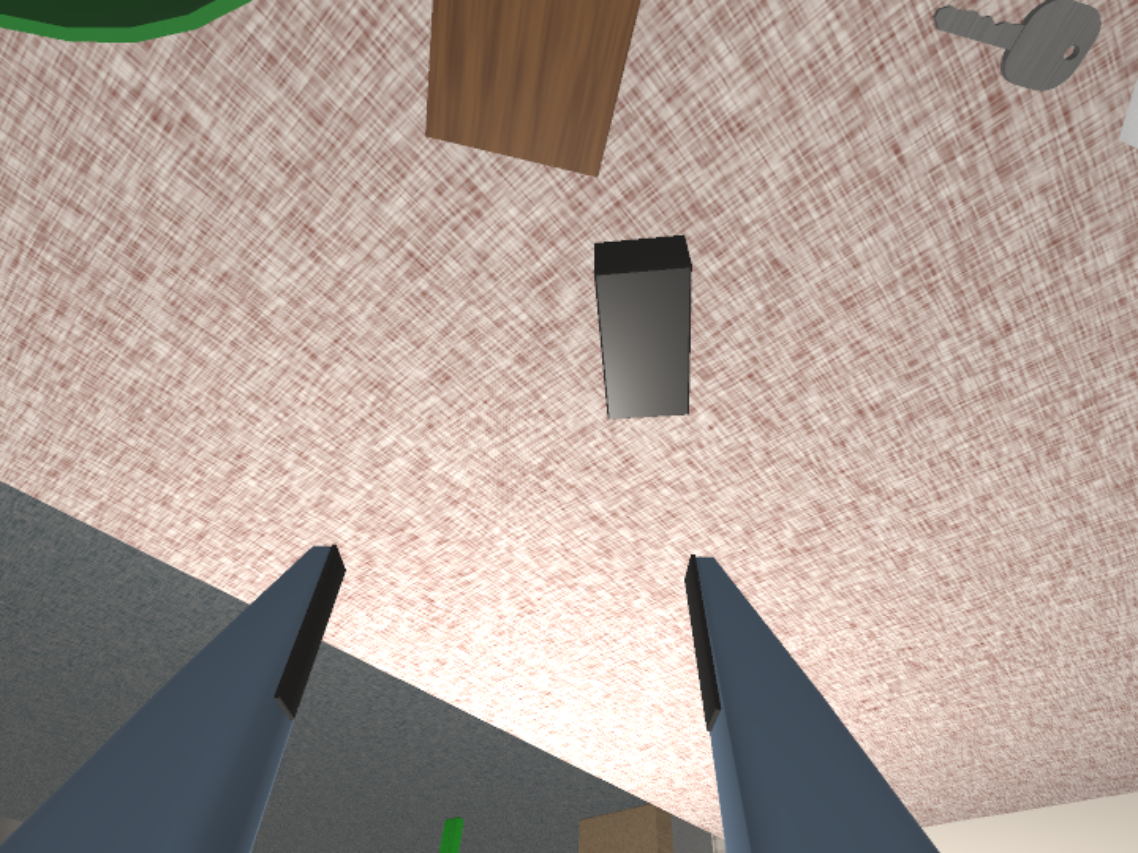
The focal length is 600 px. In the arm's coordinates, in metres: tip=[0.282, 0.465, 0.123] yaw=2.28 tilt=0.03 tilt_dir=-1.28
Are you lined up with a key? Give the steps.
Key: pixel (1031, 40)
Going straight down, the gripper lands at: (557, 253)
Offset right in the image ≈ 0.142 m
Offset up in the image ≈ 0.075 m
Image right, in the arm's axes = (cos(yaw), sin(yaw)) = (cos(2.28), sin(2.28)) = (-0.651, 0.759)
Image up, in the arm's axes = (-sin(yaw), cos(yaw)) = (-0.759, -0.651)
Move = offset right · image right + offset up · image up = 0.142 · (-0.651, 0.759) + 0.075 · (-0.759, -0.651) = (-0.149, 0.059) m
Goal = tip + move = (0.282, 0.465) + (-0.149, 0.059) = (0.133, 0.524) m
Distance to move = √((-0.149)² + 0.059²) = 0.160 m
Lined up (within 0.02 m)? 0.160 ≥ 0.02, so no
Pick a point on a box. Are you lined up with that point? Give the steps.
Box: pixel (645, 324)
Going straight down, the gripper lands at: (557, 253)
Offset right in the image ≈ 0.035 m
Offset up in the image ≈ -0.014 m
Image right, in the arm's axes = (cos(yaw), sin(yaw)) = (cos(2.28), sin(2.28)) = (-0.651, 0.759)
Image up, in the arm's axes = (-sin(yaw), cos(yaw)) = (-0.759, -0.651)
Move = offset right · image right + offset up · image up = 0.035 · (-0.651, 0.759) + (-0.014) · (-0.759, -0.651) = (-0.012, 0.036) m
Goal = tip + move = (0.282, 0.465) + (-0.012, 0.036) = (0.270, 0.501) m
Distance to move = √((-0.012)² + 0.036²) = 0.038 m
Lined up (within 0.02 m)? 0.038 ≥ 0.02, so no
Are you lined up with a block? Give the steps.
Block: pixel (528, 76)
Going straight down, the gripper lands at: (557, 253)
Offset right in the image ≈ -0.005 m
Offset up in the image ≈ 0.068 m
Image right, in the arm's axes = (cos(yaw), sin(yaw)) = (cos(2.28), sin(2.28)) = (-0.651, 0.759)
Image up, in the arm's axes = (-sin(yaw), cos(yaw)) = (-0.759, -0.651)
Move = offset right · image right + offset up · image up = -0.005 · (-0.651, 0.759) + 0.068 · (-0.759, -0.651) = (-0.048, -0.048) m
Goal = tip + move = (0.282, 0.465) + (-0.048, -0.048) = (0.234, 0.417) m
Distance to move = √((-0.048)² + (-0.048)²) = 0.068 m
Lined up (within 0.02 m)? 0.068 ≥ 0.02, so no
